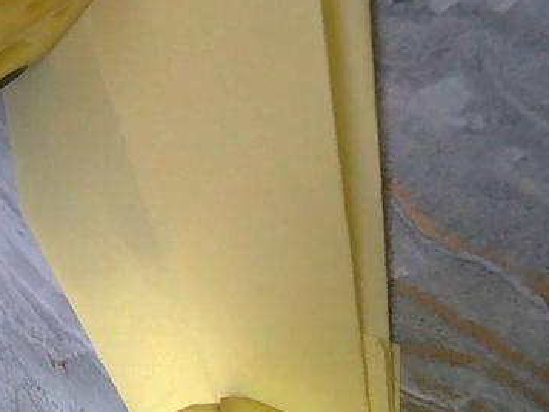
[request] What's the 3D distance pixel (x=226, y=292) to pixel (x=311, y=315)? Answer in metres.
[reply] 0.016 m
[request] What's the 3D distance pixel (x=149, y=378) to pixel (x=77, y=271)? Answer in metres.
[reply] 0.029 m
[request] What's the 3D distance pixel (x=363, y=351) to pixel (x=146, y=303)? Answer in metres.
[reply] 0.048 m
[request] camera to pixel (x=363, y=351) distance pls
Answer in metres.
[reply] 0.072 m
[request] Give the depth of pixel (x=77, y=271) relative to the camera. Answer in metres.
[reply] 0.125 m
[request] Measure how much further back pixel (x=149, y=378) is relative to pixel (x=226, y=292). Answer in metres.
[reply] 0.026 m
[request] How far back from the lens is pixel (x=279, y=136)? Answer in metres.
[reply] 0.072 m
